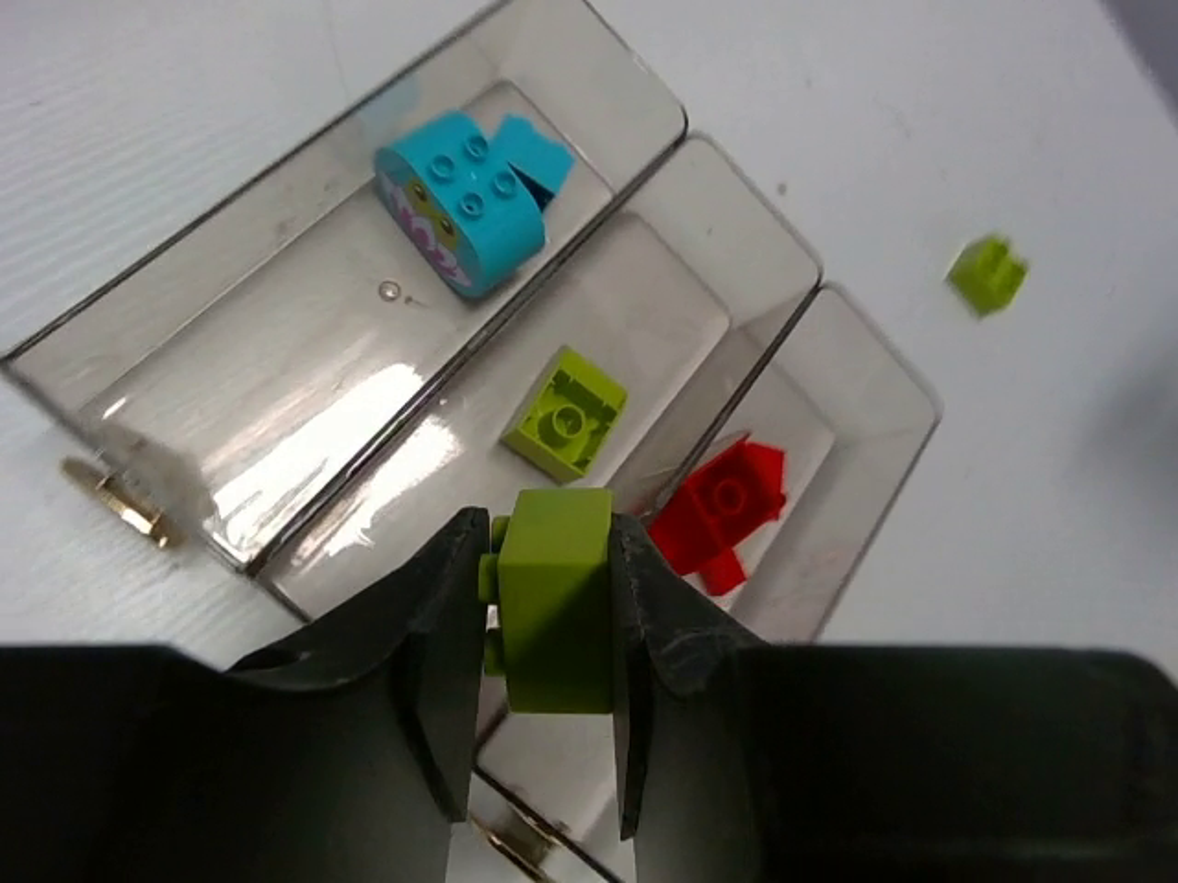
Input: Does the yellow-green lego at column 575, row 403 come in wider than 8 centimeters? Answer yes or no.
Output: No.
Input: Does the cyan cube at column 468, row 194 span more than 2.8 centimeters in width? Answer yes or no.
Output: Yes.
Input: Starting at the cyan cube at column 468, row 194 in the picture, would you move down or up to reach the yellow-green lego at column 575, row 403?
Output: Down.
